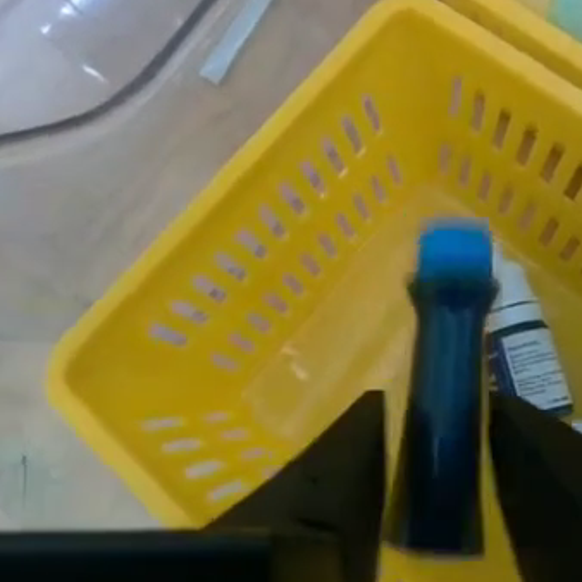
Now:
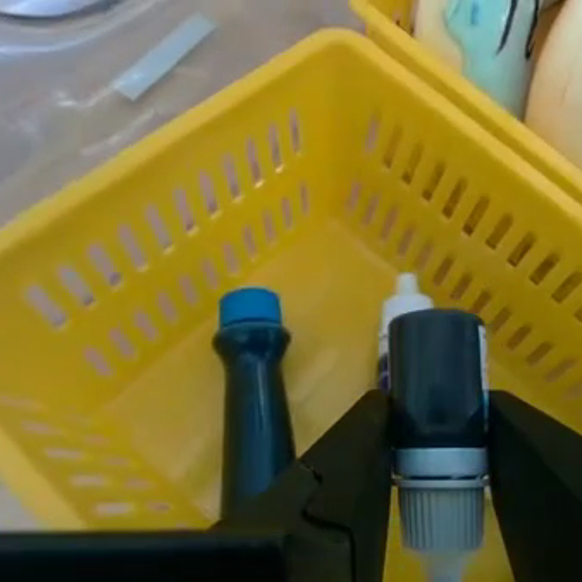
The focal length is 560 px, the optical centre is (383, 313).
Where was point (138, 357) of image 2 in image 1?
[258, 350]
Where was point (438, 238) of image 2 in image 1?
[539, 200]
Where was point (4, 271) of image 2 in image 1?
[125, 319]
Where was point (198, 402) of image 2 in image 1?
[317, 384]
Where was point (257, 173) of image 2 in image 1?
[339, 164]
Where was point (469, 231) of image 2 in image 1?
[571, 195]
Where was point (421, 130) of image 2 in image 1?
[504, 94]
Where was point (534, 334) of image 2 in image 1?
out of view
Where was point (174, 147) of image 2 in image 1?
[249, 171]
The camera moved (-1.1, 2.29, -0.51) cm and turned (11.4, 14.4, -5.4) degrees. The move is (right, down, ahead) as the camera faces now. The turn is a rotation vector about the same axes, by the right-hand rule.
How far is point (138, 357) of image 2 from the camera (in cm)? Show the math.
Match in image 1: (258, 350)
Lens distortion: small
With the camera's turn undone = (258, 350) rotated by (-11.4, -14.4, 5.4) degrees = (81, 454)
Shift in y = 454 − 357 = 97 px
Pixels from centre = 454 − 313 = 141 px
Depth = (focal length × move down − pixels from centre × move ahead) ÷ shift = (560 × 2.29 − 141 × (-0.51)) ÷ 97 = (1282.4 − (-71.91)) ÷ 97 = 1354.31 ÷ 97 = 14.0 cm
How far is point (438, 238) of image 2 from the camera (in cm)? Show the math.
Match in image 1: (539, 200)
Lens distortion: small
With the camera's turn undone = (539, 200) rotated by (-11.4, -14.4, 5.4) degrees = (397, 323)
Shift in y = 323 − 238 = 85 px
Pixels from centre = 323 − 313 = 10 px
Depth = (focal length × move down − pixels from centre × move ahead) ÷ shift = (560 × 2.29 − 10 × (-0.51)) ÷ 85 = (1282.4 − (-5.1)) ÷ 85 = 1287.5 ÷ 85 = 15.1 cm
